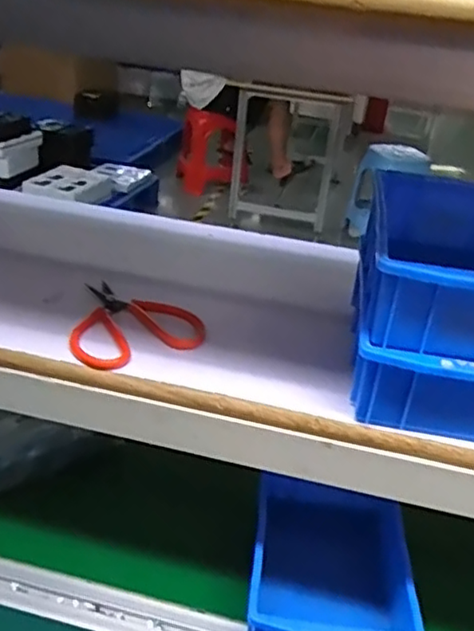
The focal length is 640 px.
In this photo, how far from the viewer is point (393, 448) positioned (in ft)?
1.421

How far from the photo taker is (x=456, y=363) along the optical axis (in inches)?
15.33

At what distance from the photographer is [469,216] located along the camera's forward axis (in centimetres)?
52.7

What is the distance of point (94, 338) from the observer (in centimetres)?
48.1

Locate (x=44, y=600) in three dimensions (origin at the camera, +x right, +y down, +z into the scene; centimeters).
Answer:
(-16.6, 24.6, 56.2)

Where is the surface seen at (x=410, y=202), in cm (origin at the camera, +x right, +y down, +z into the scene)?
(14.7, -9.6, 53.2)

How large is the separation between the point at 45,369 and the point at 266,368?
0.183m

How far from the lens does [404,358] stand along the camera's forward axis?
397 millimetres

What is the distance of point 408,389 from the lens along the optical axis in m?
0.411

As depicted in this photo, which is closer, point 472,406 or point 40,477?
point 472,406

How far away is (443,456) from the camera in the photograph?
1.402 ft

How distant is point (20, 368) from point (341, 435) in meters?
0.235

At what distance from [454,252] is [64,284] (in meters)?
0.346

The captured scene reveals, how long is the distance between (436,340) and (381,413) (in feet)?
0.217

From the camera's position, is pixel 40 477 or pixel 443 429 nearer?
pixel 443 429

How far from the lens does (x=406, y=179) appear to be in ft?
1.717

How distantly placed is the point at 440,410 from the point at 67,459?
15.87 inches

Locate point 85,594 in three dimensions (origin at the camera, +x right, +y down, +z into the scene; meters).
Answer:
(-0.131, 0.243, 0.566)

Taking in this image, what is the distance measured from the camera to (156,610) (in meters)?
0.555
